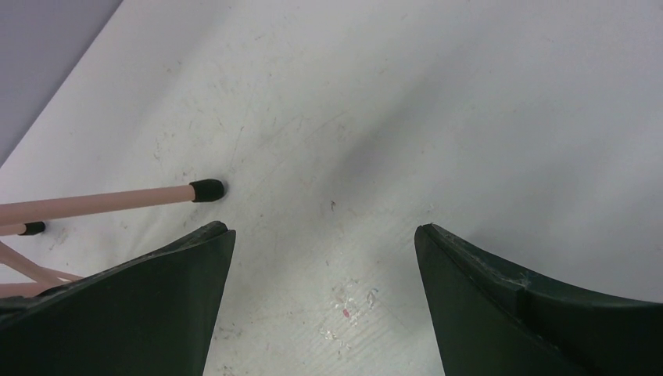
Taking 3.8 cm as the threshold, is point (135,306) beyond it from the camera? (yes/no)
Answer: Yes
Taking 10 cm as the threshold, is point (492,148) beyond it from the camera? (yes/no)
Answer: Yes
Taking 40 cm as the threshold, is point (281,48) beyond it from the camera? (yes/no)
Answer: No
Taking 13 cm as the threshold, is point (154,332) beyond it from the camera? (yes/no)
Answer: No
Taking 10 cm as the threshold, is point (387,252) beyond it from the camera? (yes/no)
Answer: Yes
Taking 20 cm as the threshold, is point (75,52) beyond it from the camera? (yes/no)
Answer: Yes
